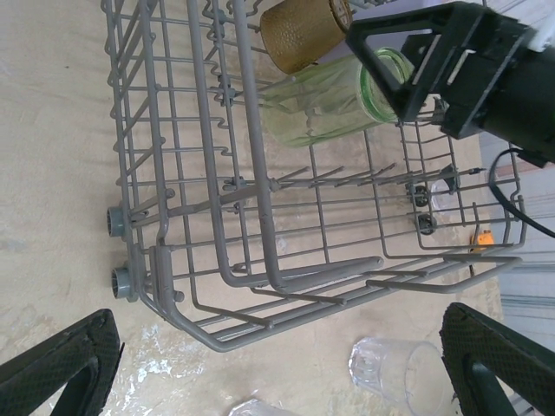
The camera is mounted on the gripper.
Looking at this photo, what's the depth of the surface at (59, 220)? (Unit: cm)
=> ~28.3 cm
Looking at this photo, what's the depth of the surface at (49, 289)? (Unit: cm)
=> ~27.1 cm
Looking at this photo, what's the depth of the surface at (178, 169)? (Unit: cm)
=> ~34.7 cm
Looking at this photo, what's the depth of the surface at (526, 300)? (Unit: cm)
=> ~73.7 cm
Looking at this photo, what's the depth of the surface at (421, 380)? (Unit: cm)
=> ~42.4 cm
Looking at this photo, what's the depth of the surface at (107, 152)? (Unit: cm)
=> ~31.3 cm
